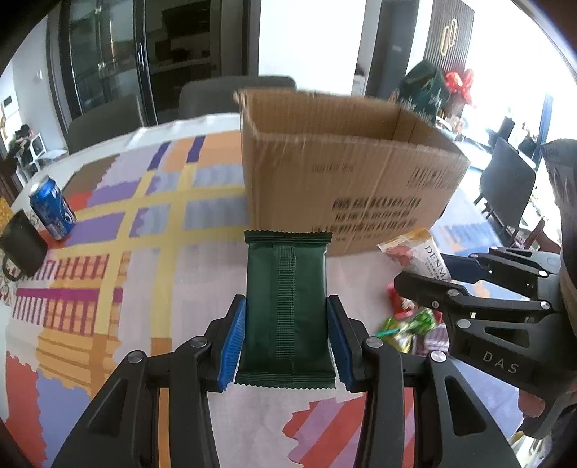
depth from camera for the spot at pixel (344, 205)
A) 7.3 inches
B) 33.2 inches
C) 71.1 inches
D) 15.5 inches
A)
Say which is more distant from the camera: the spot at pixel (253, 106) or the spot at pixel (331, 310).
A) the spot at pixel (253, 106)
B) the spot at pixel (331, 310)
A)
The spot at pixel (330, 90) is how far from the spot at pixel (344, 205)?
A) 24.6 inches
B) 53.8 inches
C) 11.2 inches
B)
Tell me if the spot at pixel (294, 299) is farther away than the spot at pixel (330, 90).
A) No
B) Yes
A)
Which lies at the greater depth: the spot at pixel (424, 348) or the spot at pixel (264, 167)?
A) the spot at pixel (424, 348)
B) the spot at pixel (264, 167)
A)
How far off is the spot at pixel (264, 167) from the spot at pixel (294, 299)?
A) 1.1 inches
B) 3.4 inches
C) 1.9 inches
D) 0.6 inches
B)
